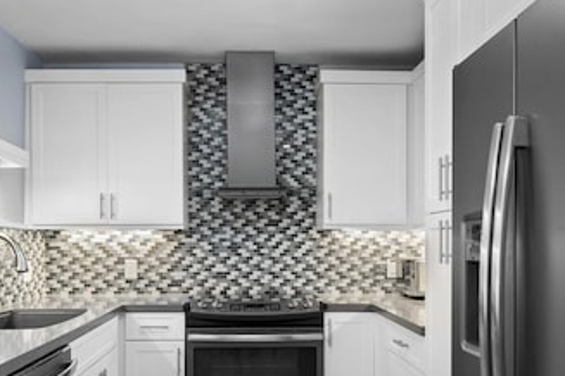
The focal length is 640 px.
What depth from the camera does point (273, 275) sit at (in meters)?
4.22

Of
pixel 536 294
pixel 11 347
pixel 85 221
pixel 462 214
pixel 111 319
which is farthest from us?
pixel 85 221

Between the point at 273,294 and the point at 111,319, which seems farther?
the point at 273,294

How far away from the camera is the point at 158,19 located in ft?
11.3

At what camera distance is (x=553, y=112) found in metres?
1.10

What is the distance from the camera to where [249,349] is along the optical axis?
354 centimetres

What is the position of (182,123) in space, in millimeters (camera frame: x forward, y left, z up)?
(3951, 621, 396)

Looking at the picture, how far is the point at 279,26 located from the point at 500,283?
2.69 m

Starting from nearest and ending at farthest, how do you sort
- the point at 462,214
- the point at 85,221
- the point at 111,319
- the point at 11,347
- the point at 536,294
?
the point at 536,294 → the point at 462,214 → the point at 11,347 → the point at 111,319 → the point at 85,221

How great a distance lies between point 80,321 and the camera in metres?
2.63

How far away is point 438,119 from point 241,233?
1.99m

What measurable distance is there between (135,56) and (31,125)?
2.56 feet

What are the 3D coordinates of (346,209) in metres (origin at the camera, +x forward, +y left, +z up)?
(3.98, -0.39, -0.14)

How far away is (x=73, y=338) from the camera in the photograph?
7.94 ft

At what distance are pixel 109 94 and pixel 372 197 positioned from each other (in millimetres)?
1739

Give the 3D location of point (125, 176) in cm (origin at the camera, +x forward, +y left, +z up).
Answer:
(389, 97, 7)

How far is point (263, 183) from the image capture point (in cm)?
403

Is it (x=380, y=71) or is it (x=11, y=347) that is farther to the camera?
(x=380, y=71)

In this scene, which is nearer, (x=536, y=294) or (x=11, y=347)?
(x=536, y=294)

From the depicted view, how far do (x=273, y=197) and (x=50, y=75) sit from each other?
61.7 inches

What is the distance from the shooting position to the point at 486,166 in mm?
1378

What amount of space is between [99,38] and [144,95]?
417 millimetres

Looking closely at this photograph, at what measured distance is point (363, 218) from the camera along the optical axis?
3.98 m
